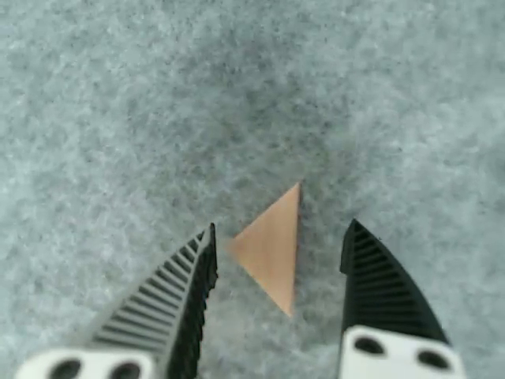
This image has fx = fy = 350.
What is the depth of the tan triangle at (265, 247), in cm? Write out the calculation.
Real size ≈ 2.6 cm
Opposite edges: (227, 245), (296, 249)
Size in the image = sqrt((296 - 227)^2 + (249 - 245)^2) = 69 px
Depth = focal length * real size / size in the image = 350 * 2.6 / 69 = 13.2 cm
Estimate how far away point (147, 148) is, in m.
0.137
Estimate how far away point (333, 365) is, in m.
0.134
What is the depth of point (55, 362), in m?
0.070
